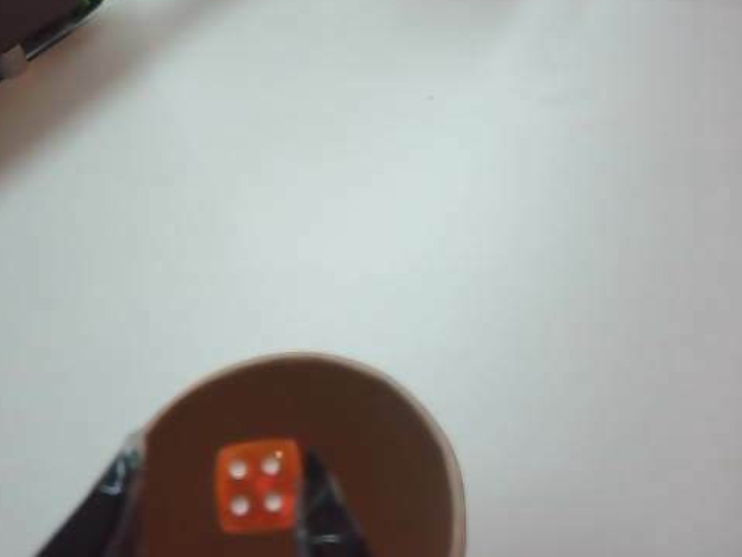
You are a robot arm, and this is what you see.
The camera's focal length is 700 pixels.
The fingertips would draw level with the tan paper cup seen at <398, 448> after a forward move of 4.6 cm.
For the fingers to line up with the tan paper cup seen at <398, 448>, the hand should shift 3.4 cm right.
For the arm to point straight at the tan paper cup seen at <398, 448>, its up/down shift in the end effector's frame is 4.5 cm down.
